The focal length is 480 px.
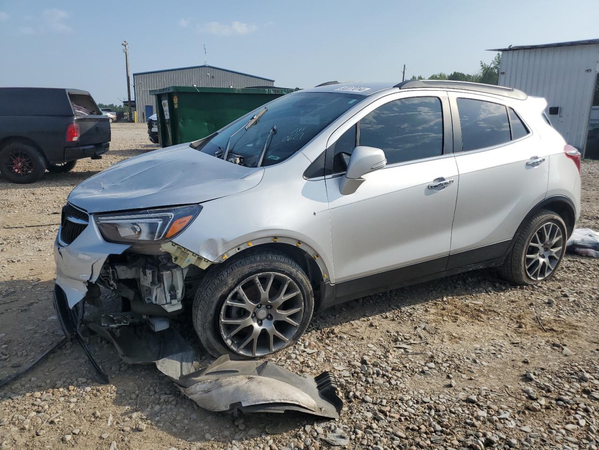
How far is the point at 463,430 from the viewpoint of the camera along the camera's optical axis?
271 centimetres

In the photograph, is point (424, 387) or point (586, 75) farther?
point (586, 75)

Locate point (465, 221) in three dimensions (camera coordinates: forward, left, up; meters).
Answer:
(3.99, -1.38, 0.03)

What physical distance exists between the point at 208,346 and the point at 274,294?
0.56 meters

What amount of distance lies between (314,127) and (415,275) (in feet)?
4.79

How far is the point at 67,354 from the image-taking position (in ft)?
11.3

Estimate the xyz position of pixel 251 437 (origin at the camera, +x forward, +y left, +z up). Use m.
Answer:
(2.63, 0.26, -1.16)

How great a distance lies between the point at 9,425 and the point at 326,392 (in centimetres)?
181

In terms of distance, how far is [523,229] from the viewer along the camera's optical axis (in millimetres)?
4410

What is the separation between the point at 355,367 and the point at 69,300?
195 centimetres

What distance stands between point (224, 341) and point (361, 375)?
0.95m

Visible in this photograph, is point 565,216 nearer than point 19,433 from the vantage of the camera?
No

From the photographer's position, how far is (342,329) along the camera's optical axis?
3.86m

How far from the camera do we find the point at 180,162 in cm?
372

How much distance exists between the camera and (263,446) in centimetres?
256

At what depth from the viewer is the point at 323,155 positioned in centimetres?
341

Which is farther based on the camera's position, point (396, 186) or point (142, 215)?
point (396, 186)

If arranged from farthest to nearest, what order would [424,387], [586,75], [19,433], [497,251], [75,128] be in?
1. [586,75]
2. [75,128]
3. [497,251]
4. [424,387]
5. [19,433]

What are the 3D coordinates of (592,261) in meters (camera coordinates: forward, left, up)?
(5.48, -3.34, -0.41)

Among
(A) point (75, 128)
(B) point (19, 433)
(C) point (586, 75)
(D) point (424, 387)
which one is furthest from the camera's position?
(C) point (586, 75)

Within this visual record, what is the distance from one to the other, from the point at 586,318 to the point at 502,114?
75.3 inches

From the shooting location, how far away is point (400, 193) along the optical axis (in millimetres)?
3602

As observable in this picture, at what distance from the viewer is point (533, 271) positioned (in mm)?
4660
